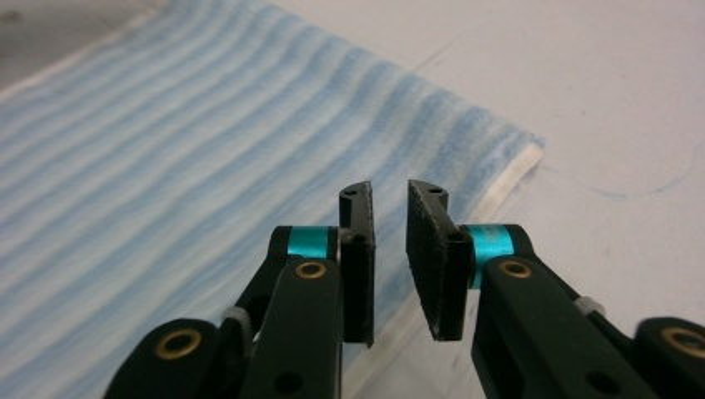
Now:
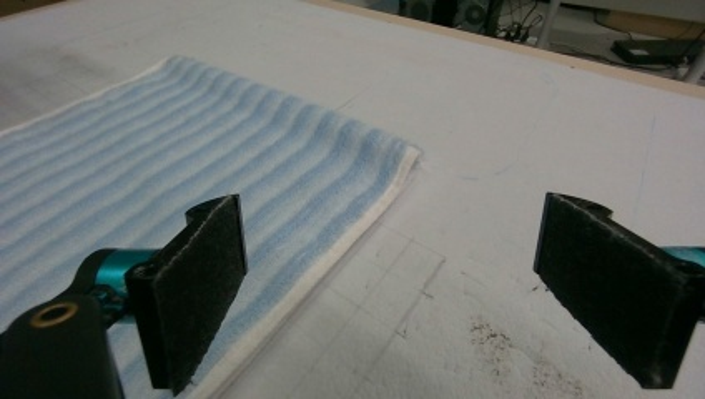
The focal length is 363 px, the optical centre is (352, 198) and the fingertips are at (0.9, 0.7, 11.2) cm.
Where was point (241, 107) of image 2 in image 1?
[291, 60]
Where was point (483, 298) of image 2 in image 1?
out of view
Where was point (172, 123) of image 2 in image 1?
[203, 84]
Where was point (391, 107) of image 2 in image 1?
[498, 66]
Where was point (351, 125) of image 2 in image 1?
[442, 97]
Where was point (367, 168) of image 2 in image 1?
[458, 160]
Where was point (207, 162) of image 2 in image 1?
[244, 145]
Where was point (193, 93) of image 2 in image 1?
[230, 36]
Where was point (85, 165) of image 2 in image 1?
[101, 139]
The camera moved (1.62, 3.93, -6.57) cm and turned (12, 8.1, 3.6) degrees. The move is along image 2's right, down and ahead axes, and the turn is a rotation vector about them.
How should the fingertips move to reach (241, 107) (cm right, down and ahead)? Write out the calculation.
In image 1: (291, 60)
Lens distortion: small
Without the rotation = (291, 60) rotated by (-12, -8.1, -3.6) degrees = (235, 144)
Parallax in y = 144 - 107 = 37 px
Pixels from centre = 144 - 198 = -54 px
Depth = (focal length * move down - pixels from centre * move ahead) / parallax = (363 * 3.93 - (-54) * (-6.57)) / 37 = (1426.59 - 354.78) / 37 = 1071.81 / 37 = 29.0 cm
Right of the camera = (x - centre x) * depth / focal length = (241 - 352) * 29.0 / 363 = -8.9 cm
Down from the camera = (y - centre y) * depth / focal length = (107 - 198) * 29.0 / 363 = -7.3 cm
Offset = (right, down, depth) - fingertips = (-8.9, -7.3, 29.0) - (0.9, 0.7, 11.2) = (-9.8, -8.0, 17.8) cm
Between the fingers? no
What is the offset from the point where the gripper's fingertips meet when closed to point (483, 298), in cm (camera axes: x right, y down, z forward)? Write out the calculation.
In image 1: out of view, so can't triangulate
Estimated depth ≈ 16.8 cm
Right of the camera = (x - centre x) * depth / focal length = (483 - 352) * 16.8 / 363 = 6.1 cm
Down from the camera = (y - centre y) * depth / focal length = (298 - 198) * 16.8 / 363 = 4.6 cm
Offset = (right, down, depth) - fingertips = (6.1, 4.6, 16.8) - (0.9, 0.7, 11.2) = (5.2, 3.9, 5.6) cm
Between the fingers? no
